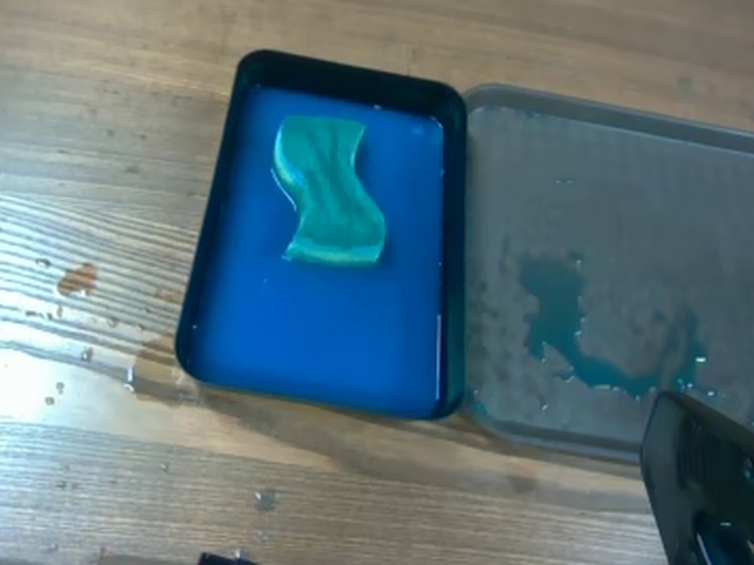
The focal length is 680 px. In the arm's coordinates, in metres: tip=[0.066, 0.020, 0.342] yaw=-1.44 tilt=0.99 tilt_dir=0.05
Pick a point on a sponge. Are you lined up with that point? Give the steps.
Sponge: at (339, 232)
Spot straight below the gripper: (227, 547)
Error right in the image ~ 0.066 m
Error up in the image ~ 0.199 m
Image right, in the arm's axes = (cos(yaw), sin(yaw)) = (cos(-1.44), sin(-1.44)) = (0.130, -0.991)
Image up, in the arm's axes = (-sin(yaw), cos(yaw)) = (0.991, 0.130)
Move = error right * image right + error up * image up = 0.066 * (0.130, -0.991) + 0.199 * (0.991, 0.130) = (0.206, -0.040) m
Target = tip + move = (0.066, 0.020) + (0.206, -0.040) = (0.272, -0.020) m
Distance to move = sqrt(0.206**2 + (-0.040)**2) = 0.210 m
Lined up (within 0.02 m)? 0.210 >= 0.02, so no
